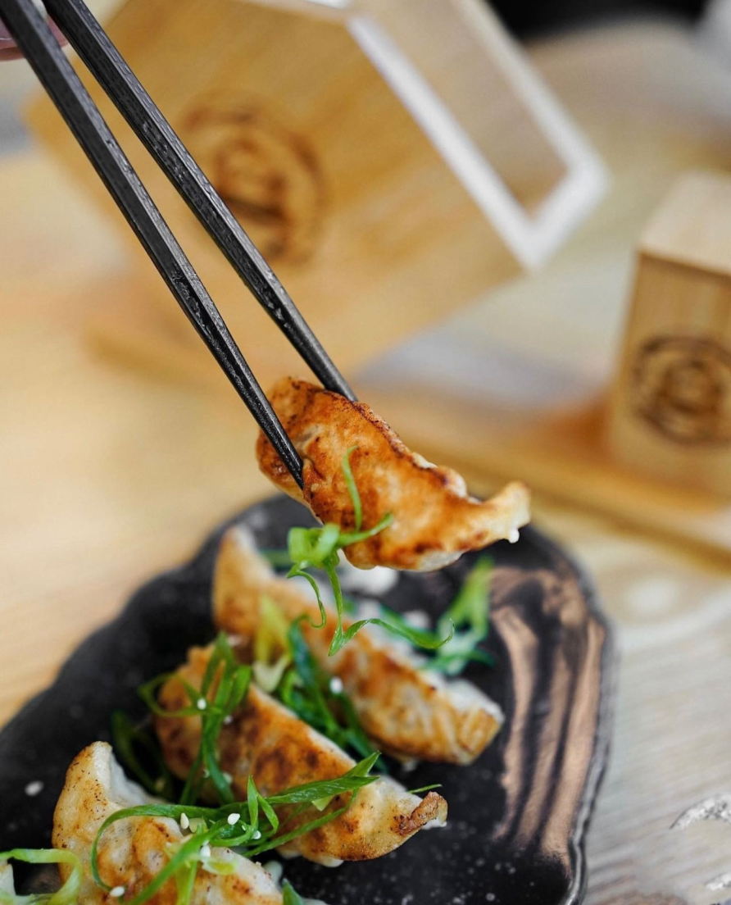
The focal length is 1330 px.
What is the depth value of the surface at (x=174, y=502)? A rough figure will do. 17 inches
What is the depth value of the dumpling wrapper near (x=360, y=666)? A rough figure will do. 13 inches
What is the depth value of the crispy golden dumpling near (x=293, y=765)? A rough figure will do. 12 inches
